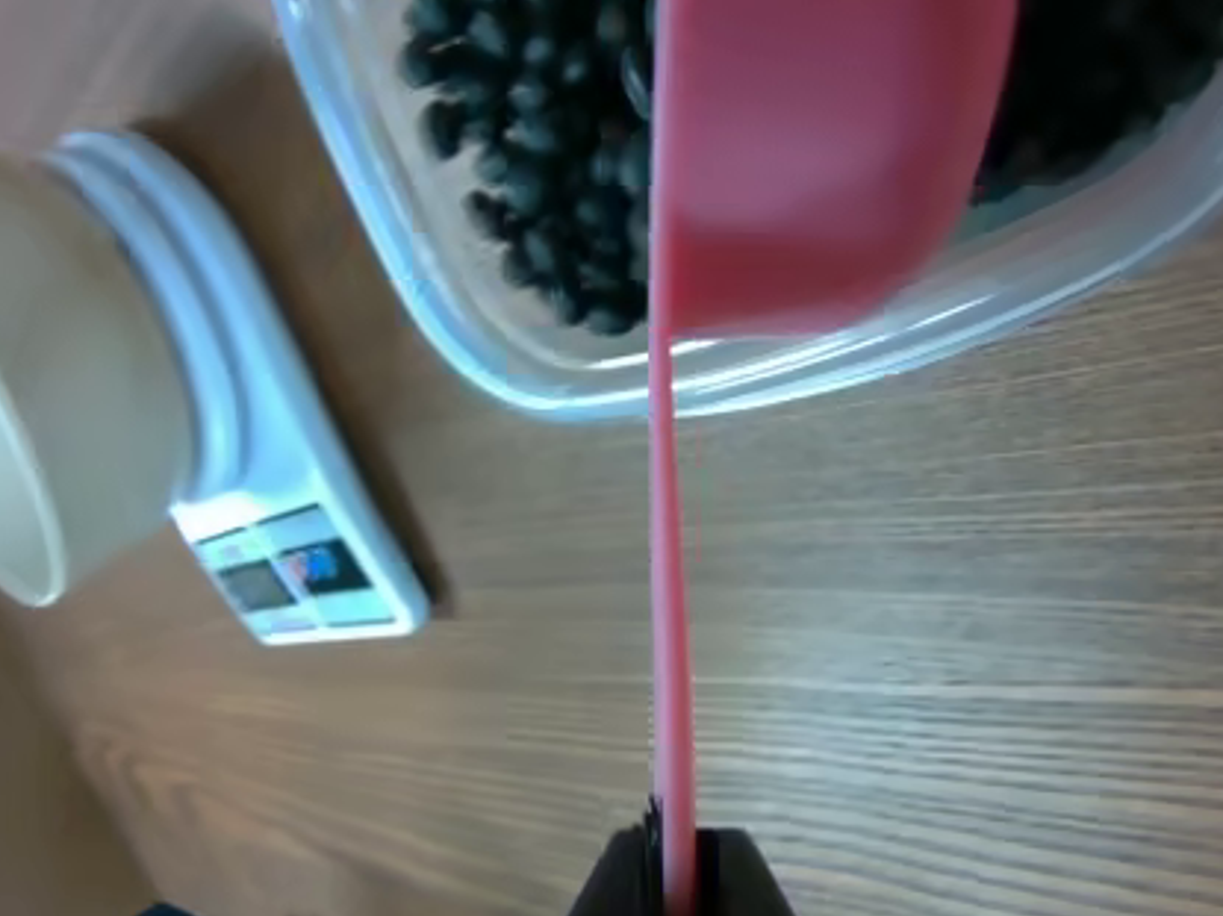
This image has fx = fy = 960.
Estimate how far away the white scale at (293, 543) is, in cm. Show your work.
Actual size ≈ 21.3 cm
Opposite edges: (79, 134), (342, 638)
Apparent size = √((342 - 79)² + (638 - 134)²) = 568 px
Distance = focal length × actual size / apparent size = 960 × 21.3 / 568 = 36.0 cm
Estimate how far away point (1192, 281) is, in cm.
16.8
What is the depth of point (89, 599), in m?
0.70
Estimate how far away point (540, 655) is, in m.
0.35
